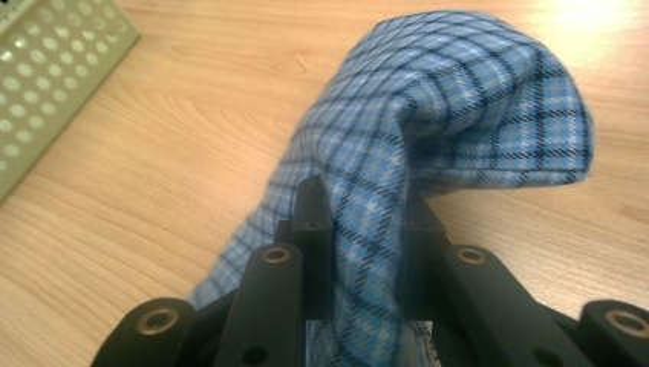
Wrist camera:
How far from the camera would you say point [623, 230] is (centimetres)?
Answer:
about 15.8 centimetres
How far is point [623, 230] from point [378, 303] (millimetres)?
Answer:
about 156 millimetres
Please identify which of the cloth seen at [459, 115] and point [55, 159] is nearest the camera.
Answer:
the cloth seen at [459, 115]
